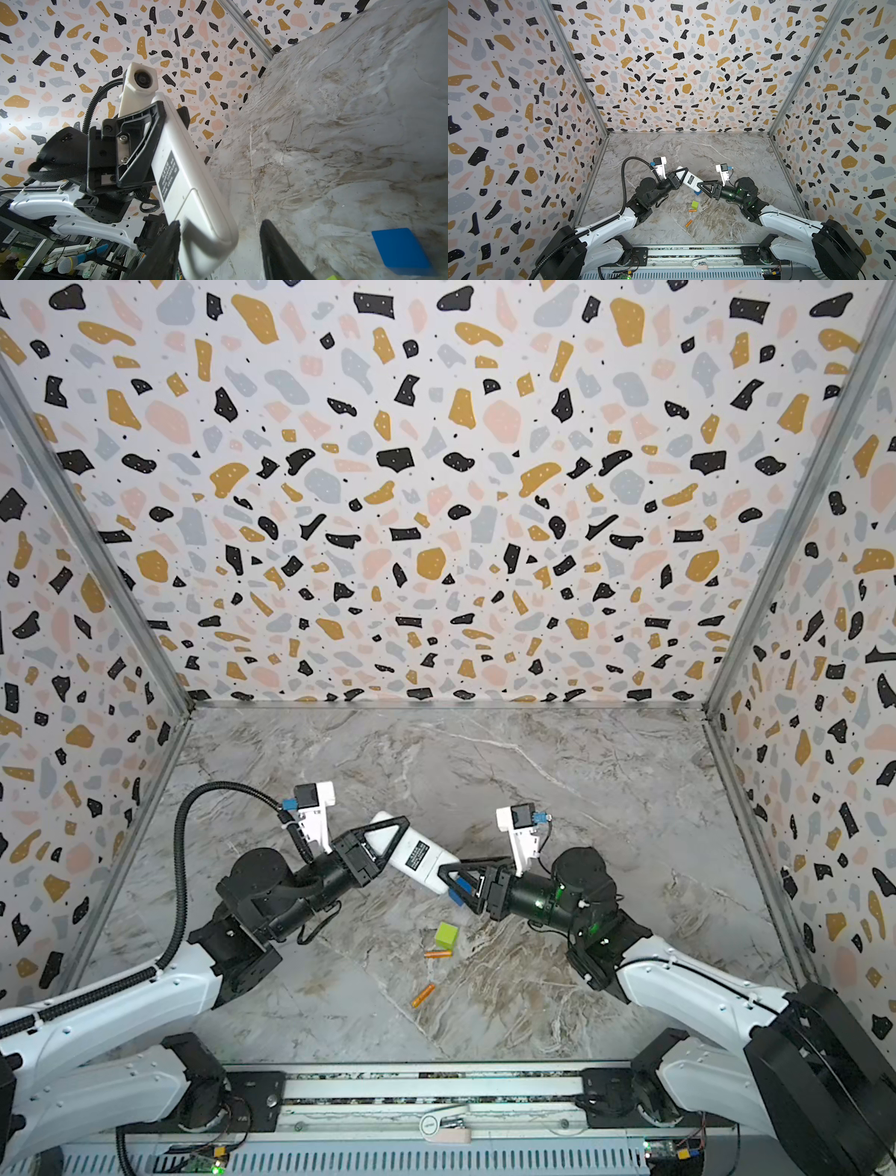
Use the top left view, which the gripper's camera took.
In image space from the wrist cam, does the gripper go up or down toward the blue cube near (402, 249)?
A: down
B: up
A
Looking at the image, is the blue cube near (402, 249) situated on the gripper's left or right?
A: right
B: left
A
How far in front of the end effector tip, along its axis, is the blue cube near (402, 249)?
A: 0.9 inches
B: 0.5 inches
A
